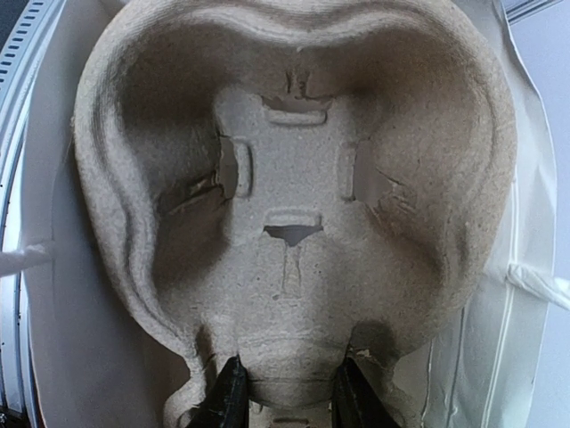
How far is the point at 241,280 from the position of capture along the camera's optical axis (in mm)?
92

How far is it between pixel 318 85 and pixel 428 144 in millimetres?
35

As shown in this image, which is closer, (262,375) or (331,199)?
(262,375)

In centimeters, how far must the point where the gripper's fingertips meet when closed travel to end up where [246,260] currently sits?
4.2

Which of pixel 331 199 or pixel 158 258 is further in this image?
pixel 331 199

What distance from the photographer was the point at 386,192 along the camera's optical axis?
0.299ft

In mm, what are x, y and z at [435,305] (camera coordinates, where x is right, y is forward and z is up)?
(41, 76, -26)

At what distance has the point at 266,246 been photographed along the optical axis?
0.326 ft

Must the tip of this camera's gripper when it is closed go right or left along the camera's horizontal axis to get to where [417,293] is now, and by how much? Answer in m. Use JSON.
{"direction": "right", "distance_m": 0.036}

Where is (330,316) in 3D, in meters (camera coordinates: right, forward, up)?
(0.012, 0.085, -0.030)

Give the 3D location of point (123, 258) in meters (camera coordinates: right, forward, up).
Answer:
(-0.041, 0.067, -0.011)

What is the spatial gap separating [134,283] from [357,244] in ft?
0.232

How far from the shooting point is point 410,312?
80mm

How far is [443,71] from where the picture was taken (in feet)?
0.198

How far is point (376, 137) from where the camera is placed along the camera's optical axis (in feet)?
0.301

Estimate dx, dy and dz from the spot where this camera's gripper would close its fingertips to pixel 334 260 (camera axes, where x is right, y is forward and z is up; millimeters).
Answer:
(13, 4, 39)

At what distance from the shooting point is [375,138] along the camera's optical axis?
0.303 feet

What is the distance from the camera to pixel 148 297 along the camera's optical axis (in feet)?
0.239

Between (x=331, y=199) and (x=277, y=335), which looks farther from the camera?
(x=331, y=199)

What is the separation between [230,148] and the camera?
97 millimetres

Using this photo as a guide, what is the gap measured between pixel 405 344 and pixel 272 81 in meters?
0.085

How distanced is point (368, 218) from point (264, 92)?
5.4cm

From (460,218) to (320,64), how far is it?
0.169 feet

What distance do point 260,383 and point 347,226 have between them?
0.059m
